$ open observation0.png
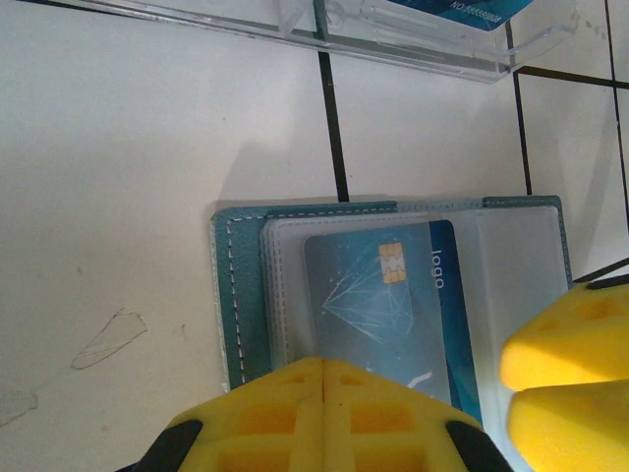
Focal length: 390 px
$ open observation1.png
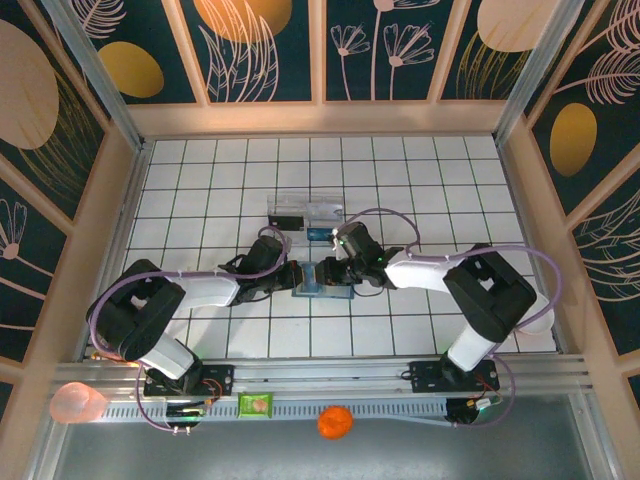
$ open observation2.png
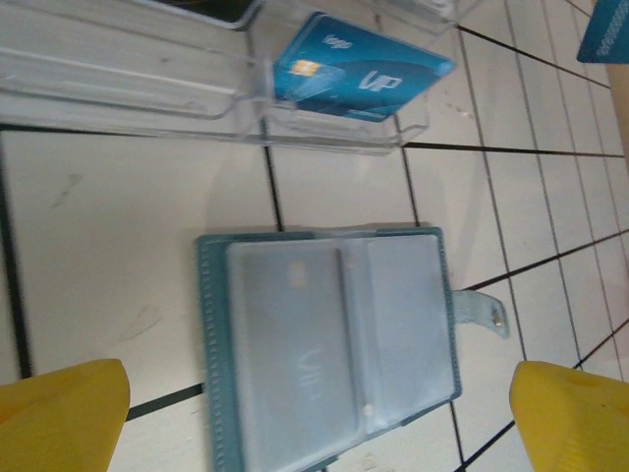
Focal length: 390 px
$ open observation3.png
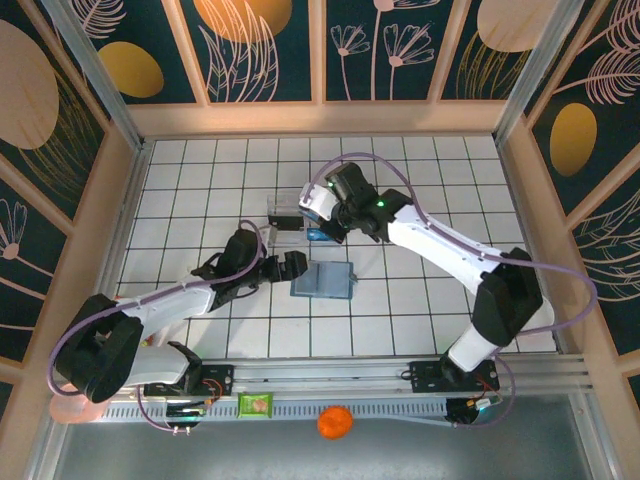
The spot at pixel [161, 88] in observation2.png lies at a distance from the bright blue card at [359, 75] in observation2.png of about 0.08 metres.
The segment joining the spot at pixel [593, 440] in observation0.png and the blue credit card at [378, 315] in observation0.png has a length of 0.05 metres.
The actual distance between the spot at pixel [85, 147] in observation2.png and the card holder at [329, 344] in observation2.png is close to 0.12 metres.
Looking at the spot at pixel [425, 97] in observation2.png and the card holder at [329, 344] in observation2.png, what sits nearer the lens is the card holder at [329, 344] in observation2.png.
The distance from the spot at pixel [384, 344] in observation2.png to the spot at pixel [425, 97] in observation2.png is 0.17 metres.
